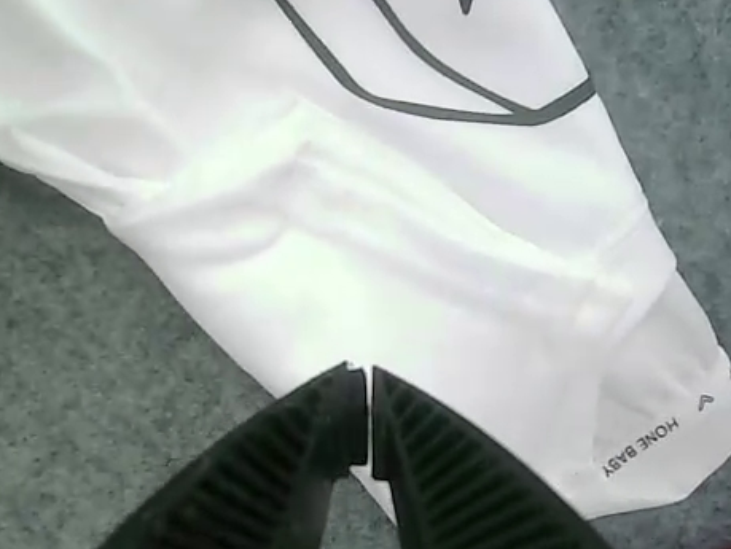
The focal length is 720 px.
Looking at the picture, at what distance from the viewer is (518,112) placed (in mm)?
198

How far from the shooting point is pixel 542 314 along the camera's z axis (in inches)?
7.86

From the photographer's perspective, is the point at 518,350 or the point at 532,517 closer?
the point at 532,517

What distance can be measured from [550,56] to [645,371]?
0.095m

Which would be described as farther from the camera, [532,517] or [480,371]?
[480,371]

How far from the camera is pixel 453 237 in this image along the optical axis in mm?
197

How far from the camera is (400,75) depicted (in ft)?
0.645

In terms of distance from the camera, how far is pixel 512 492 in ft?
0.319

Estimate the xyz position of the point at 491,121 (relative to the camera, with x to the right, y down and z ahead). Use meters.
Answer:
(0.035, -0.042, 0.198)

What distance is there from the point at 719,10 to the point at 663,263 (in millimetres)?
72

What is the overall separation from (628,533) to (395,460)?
165 mm

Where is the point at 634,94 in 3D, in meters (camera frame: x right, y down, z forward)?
(0.076, -0.051, 0.203)

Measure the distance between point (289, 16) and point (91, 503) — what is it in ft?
0.496

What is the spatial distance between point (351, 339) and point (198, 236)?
0.048 m

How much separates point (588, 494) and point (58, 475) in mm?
158

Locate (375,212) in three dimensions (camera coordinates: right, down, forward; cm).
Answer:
(0.3, -1.7, 19.6)

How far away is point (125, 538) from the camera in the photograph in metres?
0.090

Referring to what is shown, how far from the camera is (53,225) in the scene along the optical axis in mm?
200

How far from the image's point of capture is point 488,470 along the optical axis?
102 mm

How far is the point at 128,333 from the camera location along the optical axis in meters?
0.208
